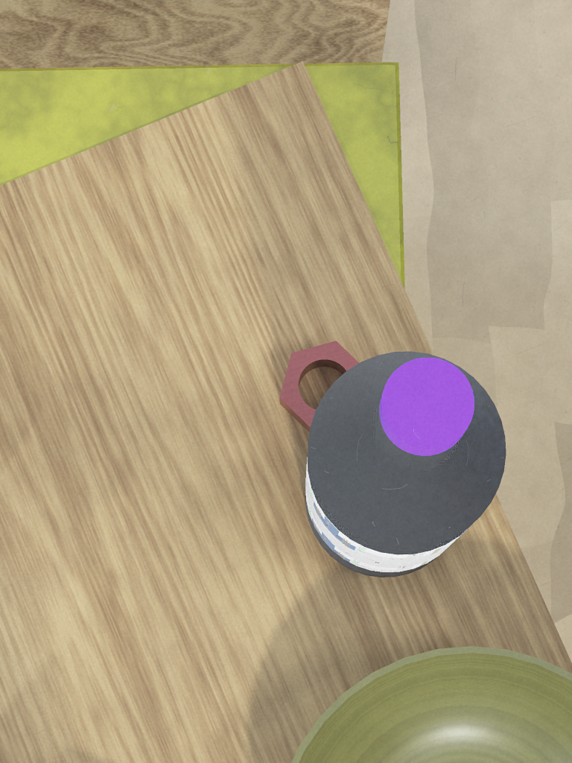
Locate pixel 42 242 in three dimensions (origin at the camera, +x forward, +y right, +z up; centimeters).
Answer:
(92.5, -12.0, 6.8)

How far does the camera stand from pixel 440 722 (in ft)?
2.873

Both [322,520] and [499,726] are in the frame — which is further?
[499,726]

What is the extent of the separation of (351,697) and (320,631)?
0.058 m

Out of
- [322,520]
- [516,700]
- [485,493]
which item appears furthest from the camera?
[516,700]

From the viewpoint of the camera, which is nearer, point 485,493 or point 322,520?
point 485,493

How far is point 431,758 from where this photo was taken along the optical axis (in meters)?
0.879

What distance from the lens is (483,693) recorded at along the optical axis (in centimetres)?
86.7

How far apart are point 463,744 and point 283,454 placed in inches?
6.36

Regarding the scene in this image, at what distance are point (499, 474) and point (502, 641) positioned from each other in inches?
7.85

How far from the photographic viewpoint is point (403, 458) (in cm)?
64.0

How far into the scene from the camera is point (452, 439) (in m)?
0.604

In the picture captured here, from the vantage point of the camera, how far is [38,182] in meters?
0.930

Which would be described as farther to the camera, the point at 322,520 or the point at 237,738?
the point at 237,738

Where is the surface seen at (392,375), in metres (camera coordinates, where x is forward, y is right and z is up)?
(0.608, 0.035, 0.002)

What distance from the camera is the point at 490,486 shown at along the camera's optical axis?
710 millimetres

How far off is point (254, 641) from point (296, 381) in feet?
0.410

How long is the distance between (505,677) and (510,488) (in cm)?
85.6

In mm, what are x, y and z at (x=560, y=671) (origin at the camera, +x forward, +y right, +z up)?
(841, 123, -130)

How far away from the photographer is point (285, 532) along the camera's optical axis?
0.901m

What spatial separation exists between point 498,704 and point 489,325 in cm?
88.9

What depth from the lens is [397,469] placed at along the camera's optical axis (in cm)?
66.4

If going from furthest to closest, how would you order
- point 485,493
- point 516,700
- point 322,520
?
point 516,700
point 322,520
point 485,493
